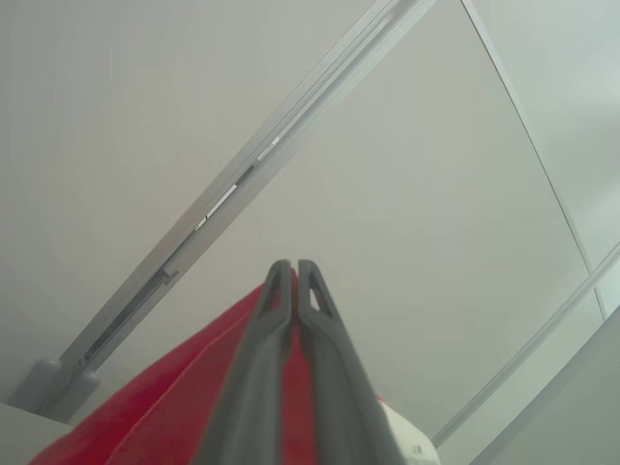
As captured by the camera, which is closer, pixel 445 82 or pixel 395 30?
pixel 395 30

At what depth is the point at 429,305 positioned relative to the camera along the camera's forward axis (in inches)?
31.78

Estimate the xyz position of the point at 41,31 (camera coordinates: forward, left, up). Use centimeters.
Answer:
(38.9, 34.5, 25.9)

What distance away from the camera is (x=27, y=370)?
1.670 feet

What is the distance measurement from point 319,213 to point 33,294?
19.73 inches

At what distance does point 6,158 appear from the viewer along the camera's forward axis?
1.361ft

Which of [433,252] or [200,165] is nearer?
[200,165]

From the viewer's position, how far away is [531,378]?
3.423ft

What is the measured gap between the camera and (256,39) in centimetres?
49.0

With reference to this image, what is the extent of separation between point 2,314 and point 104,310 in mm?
146

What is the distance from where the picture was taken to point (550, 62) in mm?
696

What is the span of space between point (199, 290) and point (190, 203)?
170mm

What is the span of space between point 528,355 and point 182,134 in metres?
1.177

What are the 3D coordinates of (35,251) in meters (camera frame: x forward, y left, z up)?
(0.462, 0.421, -0.029)

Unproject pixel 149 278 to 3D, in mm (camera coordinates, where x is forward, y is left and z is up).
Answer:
(545, 282, -80)

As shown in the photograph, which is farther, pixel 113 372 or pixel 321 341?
pixel 113 372

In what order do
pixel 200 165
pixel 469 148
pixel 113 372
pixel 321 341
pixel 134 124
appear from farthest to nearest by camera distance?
pixel 469 148 > pixel 113 372 > pixel 200 165 > pixel 134 124 > pixel 321 341

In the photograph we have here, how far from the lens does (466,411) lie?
3.339 ft

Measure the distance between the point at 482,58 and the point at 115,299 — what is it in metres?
0.825

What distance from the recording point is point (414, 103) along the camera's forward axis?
2.034 ft

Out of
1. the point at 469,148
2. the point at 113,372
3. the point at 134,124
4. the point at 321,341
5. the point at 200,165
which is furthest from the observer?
the point at 469,148

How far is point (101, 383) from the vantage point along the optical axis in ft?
1.882

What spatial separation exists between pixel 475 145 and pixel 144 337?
0.780m
